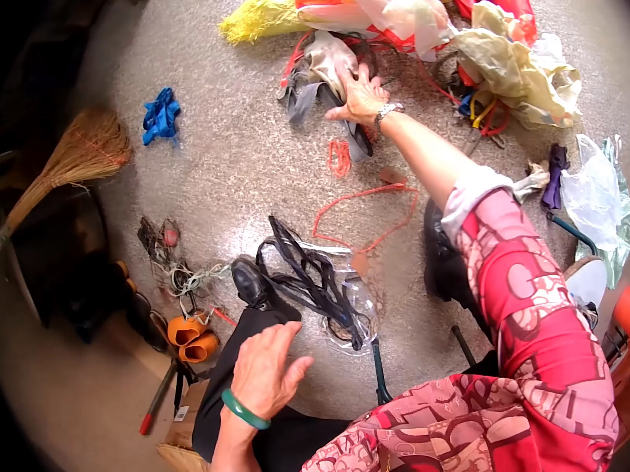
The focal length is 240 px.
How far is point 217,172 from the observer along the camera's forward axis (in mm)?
520

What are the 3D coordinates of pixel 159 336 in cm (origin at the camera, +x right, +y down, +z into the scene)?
(-64.0, 39.8, 76.9)

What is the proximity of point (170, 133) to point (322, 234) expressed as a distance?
0.448 meters

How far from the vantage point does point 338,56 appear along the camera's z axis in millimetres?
362

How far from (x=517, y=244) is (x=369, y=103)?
282 mm

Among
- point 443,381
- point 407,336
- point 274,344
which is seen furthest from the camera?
point 407,336

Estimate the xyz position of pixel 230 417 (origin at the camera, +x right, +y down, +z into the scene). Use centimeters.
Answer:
(-9.6, 19.2, 19.4)

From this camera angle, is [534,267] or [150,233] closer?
[534,267]

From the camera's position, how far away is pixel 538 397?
0.071 metres

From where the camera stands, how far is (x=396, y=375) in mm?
706

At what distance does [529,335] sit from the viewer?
0.107 metres

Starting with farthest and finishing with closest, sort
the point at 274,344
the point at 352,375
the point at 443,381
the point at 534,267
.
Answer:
the point at 352,375, the point at 274,344, the point at 443,381, the point at 534,267

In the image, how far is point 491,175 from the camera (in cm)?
17.6

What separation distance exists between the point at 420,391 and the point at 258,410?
0.543 ft

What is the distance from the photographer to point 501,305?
0.137 metres

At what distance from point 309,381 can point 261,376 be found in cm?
65.3

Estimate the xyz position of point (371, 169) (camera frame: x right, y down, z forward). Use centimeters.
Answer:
(11.6, -13.7, 48.1)

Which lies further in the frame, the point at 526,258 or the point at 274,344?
the point at 274,344

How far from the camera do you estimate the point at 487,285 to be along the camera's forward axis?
157mm

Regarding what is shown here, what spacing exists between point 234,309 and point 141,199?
17.12 inches

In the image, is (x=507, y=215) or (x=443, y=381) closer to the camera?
(x=507, y=215)

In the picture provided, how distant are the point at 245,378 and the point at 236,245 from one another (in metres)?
0.402

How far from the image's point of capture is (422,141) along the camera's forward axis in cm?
23.9
